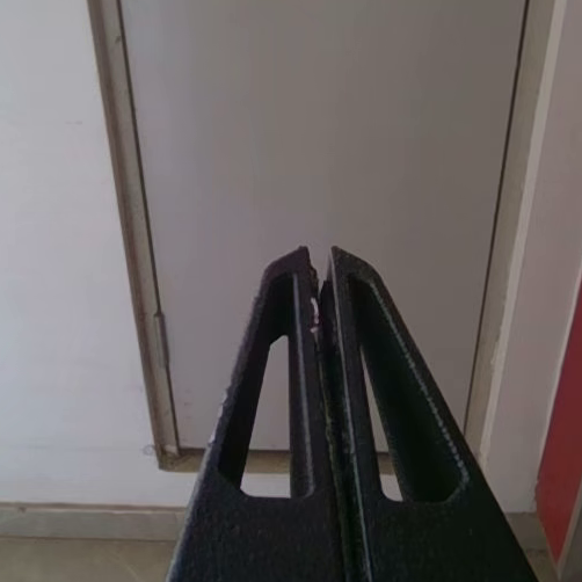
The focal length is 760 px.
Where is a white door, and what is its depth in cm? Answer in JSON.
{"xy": [320, 109], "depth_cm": 102.3}
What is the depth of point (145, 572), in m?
1.42
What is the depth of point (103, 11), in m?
0.97
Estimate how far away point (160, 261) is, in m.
1.18
